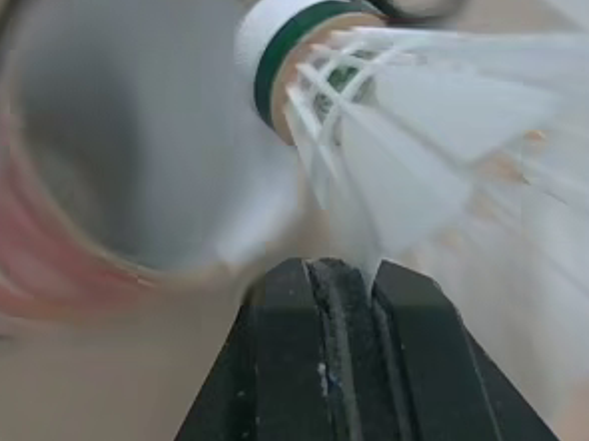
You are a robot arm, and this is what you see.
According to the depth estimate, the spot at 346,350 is 7 cm from the camera.
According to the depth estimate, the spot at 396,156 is 10 cm from the camera.
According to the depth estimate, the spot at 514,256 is 11 cm from the camera.
